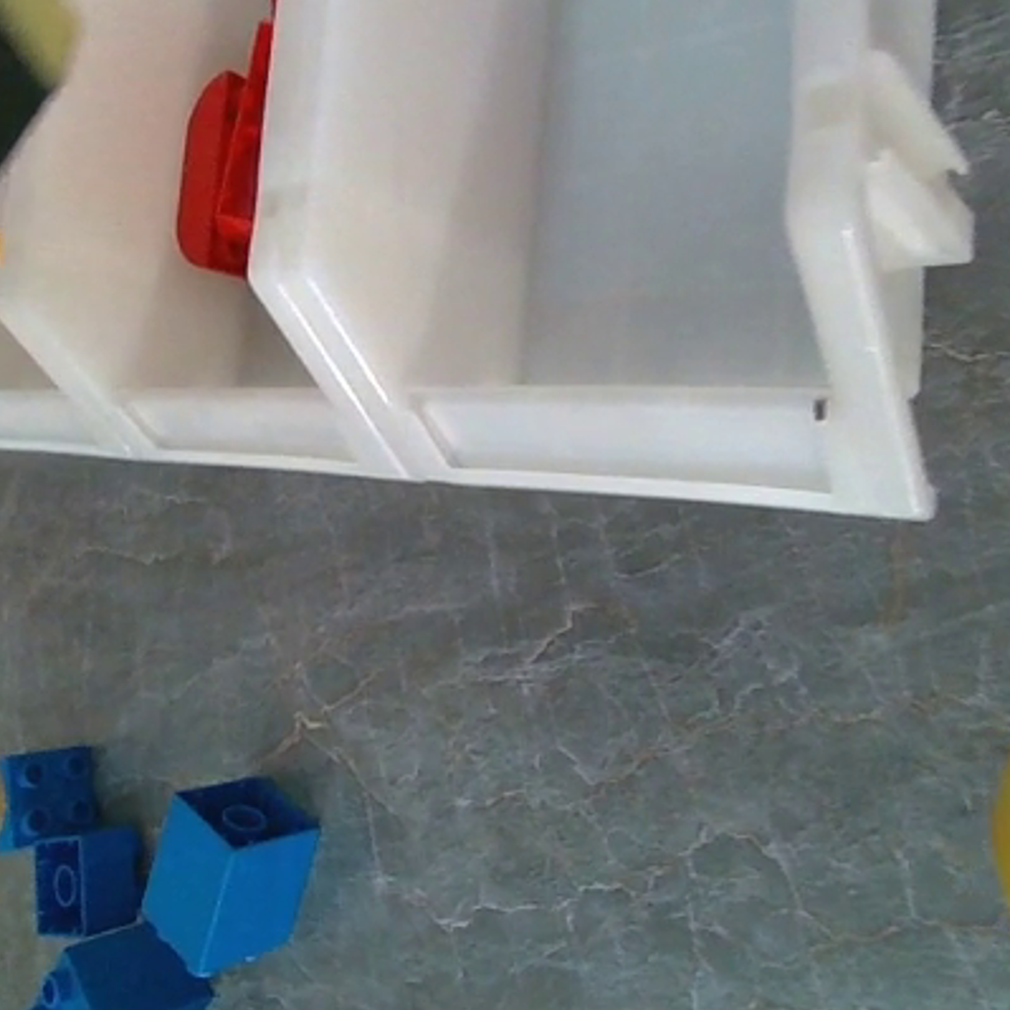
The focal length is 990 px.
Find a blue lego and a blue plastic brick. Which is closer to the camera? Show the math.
Blue lego: pixel (49, 803), depth ≈ 35.0 cm
Blue plastic brick: pixel (236, 854), depth ≈ 26.9 cm
Depths: 26.9 < 35.0
Closer to the camera: blue plastic brick
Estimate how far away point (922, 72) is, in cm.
20.2
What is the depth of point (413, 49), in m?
0.228
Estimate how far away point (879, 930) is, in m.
0.194
